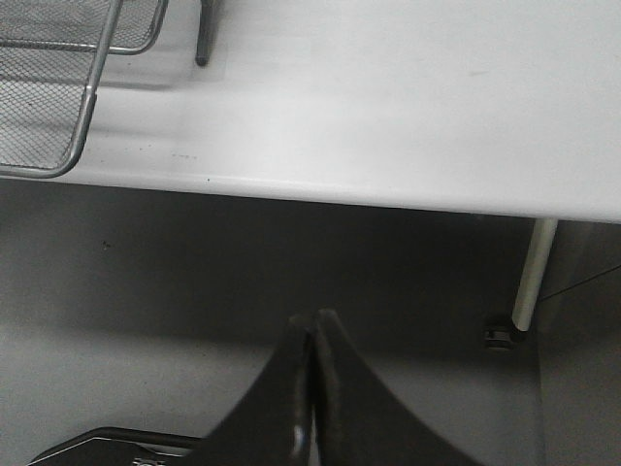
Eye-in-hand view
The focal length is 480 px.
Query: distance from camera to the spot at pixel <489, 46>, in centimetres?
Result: Roughly 43.0 centimetres.
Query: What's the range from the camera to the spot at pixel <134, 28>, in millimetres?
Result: 392 millimetres, roughly.
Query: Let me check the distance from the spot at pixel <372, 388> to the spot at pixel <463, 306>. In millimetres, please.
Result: It comes to 1079 millimetres.
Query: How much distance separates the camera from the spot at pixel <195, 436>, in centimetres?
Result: Somewhere near 101.1 centimetres.
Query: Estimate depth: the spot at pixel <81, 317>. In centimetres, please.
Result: Close to 110.5 centimetres.
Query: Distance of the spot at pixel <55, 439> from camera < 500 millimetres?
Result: No.
